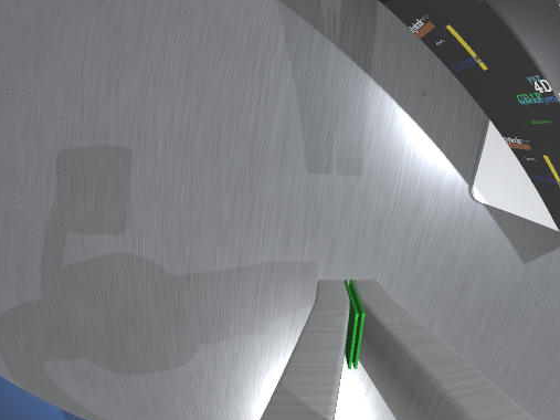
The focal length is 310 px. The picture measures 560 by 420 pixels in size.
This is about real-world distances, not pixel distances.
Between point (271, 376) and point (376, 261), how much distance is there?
0.09 meters

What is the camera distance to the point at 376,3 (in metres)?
0.12

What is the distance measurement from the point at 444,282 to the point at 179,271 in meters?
0.14

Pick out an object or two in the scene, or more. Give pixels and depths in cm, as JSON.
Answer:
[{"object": "box", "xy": [545, 73], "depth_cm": 6.7}]

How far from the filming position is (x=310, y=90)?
0.13m

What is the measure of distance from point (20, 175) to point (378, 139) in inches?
7.88

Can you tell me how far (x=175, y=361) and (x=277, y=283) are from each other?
84mm

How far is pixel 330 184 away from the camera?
136mm

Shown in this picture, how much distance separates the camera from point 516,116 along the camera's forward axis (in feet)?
0.33

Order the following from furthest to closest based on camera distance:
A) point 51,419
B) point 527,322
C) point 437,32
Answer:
point 51,419, point 527,322, point 437,32

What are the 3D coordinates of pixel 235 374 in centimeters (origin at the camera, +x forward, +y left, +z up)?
(16.4, 2.6, -9.4)

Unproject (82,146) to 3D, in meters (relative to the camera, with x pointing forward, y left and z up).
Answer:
(0.138, 0.102, 0.033)

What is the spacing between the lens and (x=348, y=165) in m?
0.13

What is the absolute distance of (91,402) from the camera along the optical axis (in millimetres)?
183

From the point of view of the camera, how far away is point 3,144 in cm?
14.0

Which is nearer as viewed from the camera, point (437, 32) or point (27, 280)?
point (437, 32)

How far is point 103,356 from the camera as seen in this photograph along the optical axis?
16.9cm
